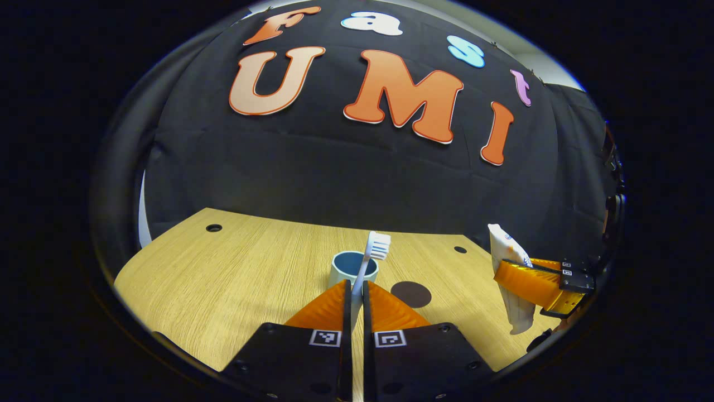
Question: If you measured straight from pixel <285, 183> to the white toothbrush at <372, 252> with a ruler, what would you get?
Answer: 0.486 m

Question: Give me the range from the camera to the pale blue cup at <348, 269>.
Answer: 0.328 m

Question: I'd like the distance from the camera to the dark round coaster at <411, 293>.
Answer: 0.335 m

Question: Estimate how far from the lens the white toothbrush at <372, 252> is.
Answer: 0.140 m

Question: What is the depth value of pixel <485, 193>?
Answer: 0.661 m

Question: Taking depth into account, what's the distance between the dark round coaster at <411, 293> and pixel <487, 205>?
Answer: 0.663 m

Question: Please tell me the depth of pixel <474, 293> as seen from the camera.
Answer: 0.326 m

Question: what depth is the wooden desktop at <234, 268> at
Answer: 0.303 m

